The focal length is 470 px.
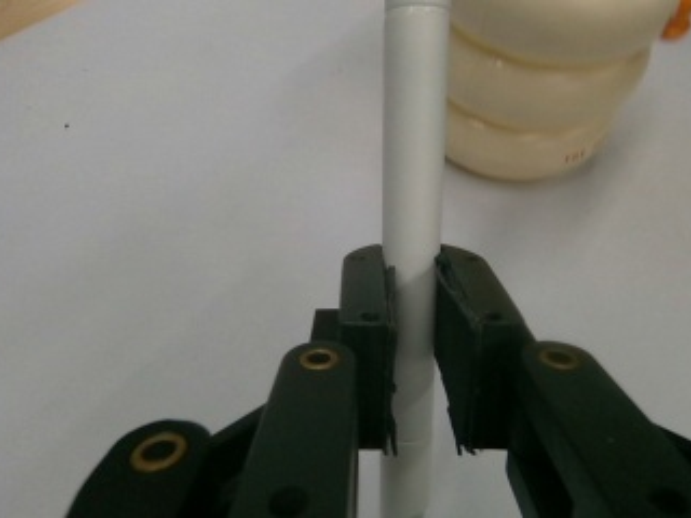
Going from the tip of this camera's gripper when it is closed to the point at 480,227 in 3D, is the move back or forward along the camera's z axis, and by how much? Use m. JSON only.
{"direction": "forward", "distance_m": 0.104}

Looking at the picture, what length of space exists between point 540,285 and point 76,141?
0.788 feet

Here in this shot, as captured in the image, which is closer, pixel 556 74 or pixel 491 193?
pixel 556 74

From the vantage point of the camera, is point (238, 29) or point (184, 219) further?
point (238, 29)

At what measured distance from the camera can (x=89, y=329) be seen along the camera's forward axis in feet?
0.63

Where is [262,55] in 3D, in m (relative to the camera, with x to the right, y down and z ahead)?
(-0.050, -0.124, 0.285)

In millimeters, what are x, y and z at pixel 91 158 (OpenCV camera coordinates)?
(-128, -51, 240)

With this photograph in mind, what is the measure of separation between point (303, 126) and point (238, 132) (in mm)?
34

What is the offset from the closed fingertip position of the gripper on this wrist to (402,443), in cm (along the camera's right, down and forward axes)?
(0.0, 3.6, -0.4)

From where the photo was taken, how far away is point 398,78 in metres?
0.08

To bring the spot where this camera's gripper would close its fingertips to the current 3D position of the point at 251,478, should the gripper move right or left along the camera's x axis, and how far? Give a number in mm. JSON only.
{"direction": "left", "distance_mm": 23}

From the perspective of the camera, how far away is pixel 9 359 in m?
0.18

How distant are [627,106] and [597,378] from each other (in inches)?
10.13

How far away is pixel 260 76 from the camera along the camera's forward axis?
0.27 m

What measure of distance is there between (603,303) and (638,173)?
0.275 feet

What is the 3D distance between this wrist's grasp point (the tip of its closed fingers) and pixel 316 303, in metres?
0.09

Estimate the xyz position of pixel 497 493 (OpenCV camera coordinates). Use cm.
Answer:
(5.2, 8.0, 15.8)

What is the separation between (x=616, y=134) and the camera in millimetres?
250

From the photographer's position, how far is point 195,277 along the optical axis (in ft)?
0.67

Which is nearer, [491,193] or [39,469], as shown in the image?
[39,469]

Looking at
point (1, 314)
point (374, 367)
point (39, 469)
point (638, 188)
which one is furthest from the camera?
point (638, 188)

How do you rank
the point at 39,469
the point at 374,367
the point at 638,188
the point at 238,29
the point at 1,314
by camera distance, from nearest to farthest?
the point at 374,367, the point at 39,469, the point at 1,314, the point at 638,188, the point at 238,29

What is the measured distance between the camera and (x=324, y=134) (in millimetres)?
248

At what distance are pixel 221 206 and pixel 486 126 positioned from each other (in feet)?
0.42

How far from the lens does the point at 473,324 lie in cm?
7.4

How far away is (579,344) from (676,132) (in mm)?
150

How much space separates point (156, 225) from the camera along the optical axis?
0.715 ft
